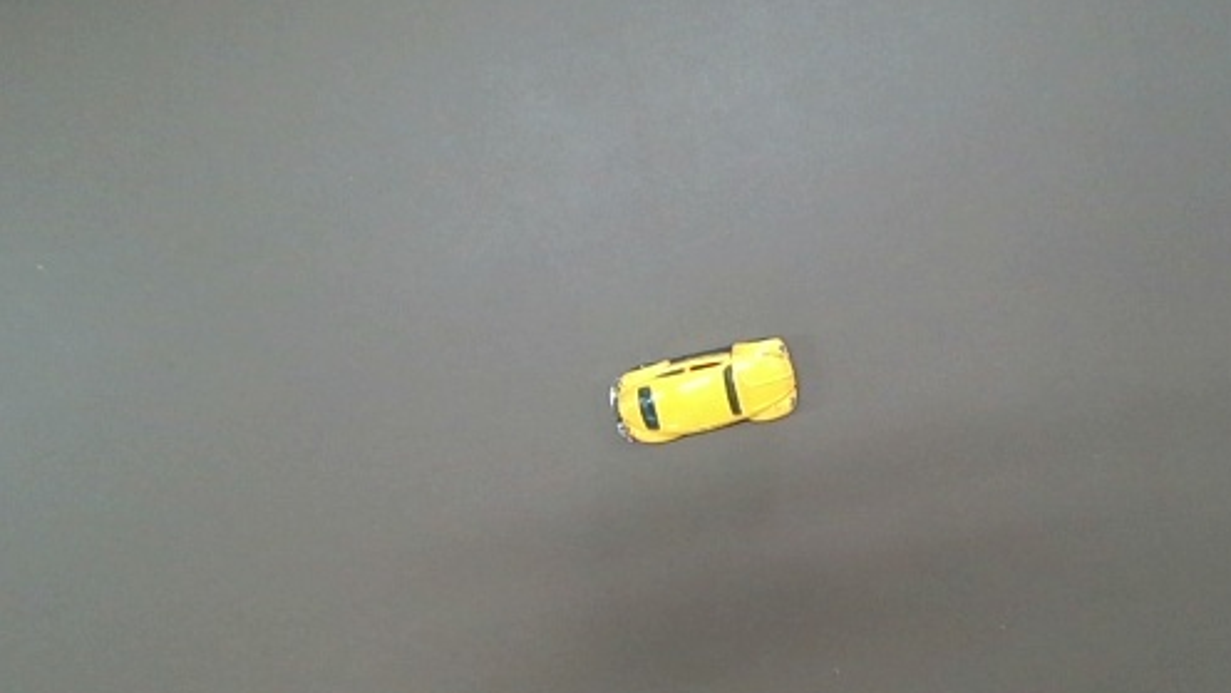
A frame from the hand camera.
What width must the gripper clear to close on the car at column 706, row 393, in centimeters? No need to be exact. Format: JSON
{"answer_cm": 4}
